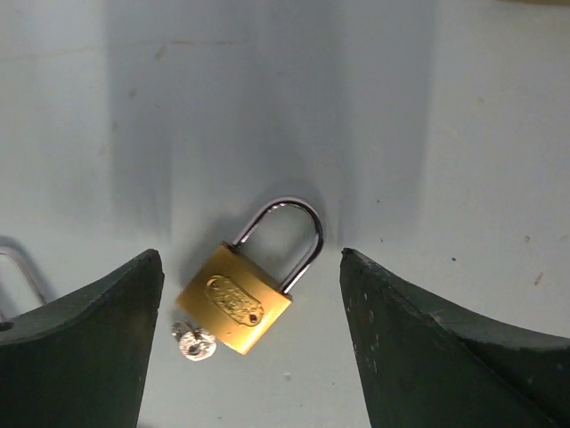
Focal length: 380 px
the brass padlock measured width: 3.1 cm.
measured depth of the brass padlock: 15.0 cm.
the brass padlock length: 6.4 cm.
